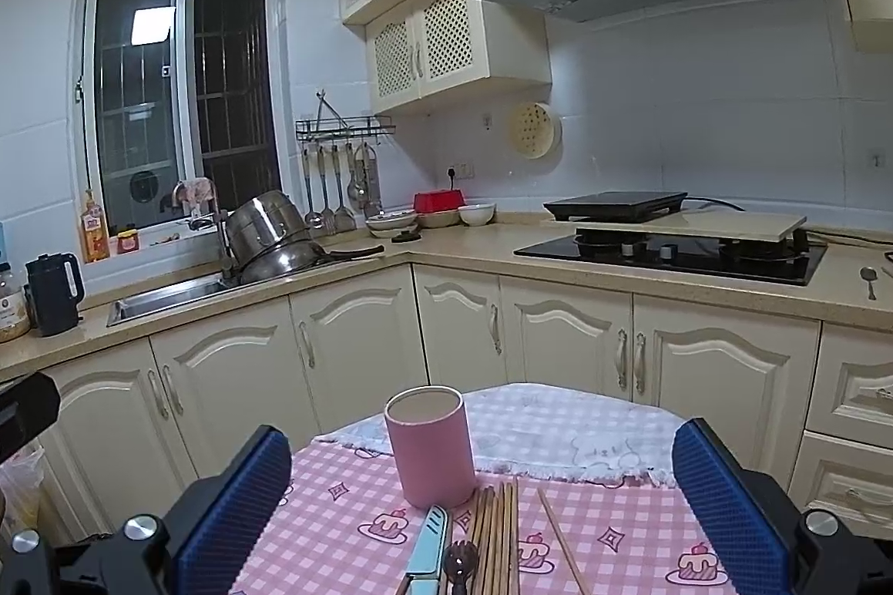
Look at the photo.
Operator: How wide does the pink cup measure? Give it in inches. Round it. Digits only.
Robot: 3
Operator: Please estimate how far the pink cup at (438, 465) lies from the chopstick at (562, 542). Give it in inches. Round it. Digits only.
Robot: 6
